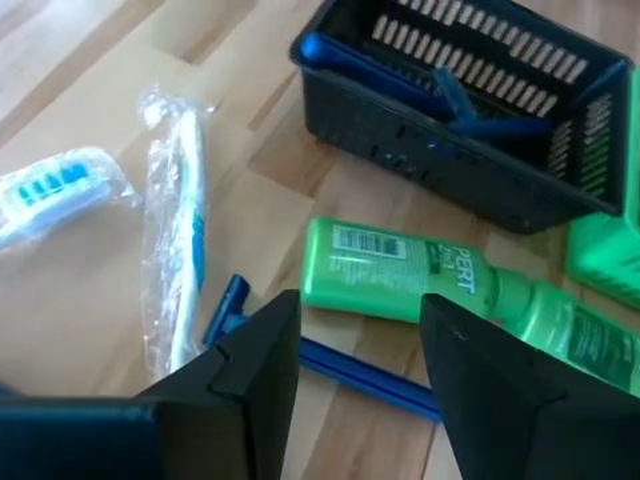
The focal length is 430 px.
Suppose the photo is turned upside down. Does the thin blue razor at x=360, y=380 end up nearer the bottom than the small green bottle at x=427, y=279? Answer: no
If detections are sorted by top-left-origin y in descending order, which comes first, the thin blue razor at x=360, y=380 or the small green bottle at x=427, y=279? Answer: the thin blue razor
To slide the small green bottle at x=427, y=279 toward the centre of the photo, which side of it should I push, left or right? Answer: right
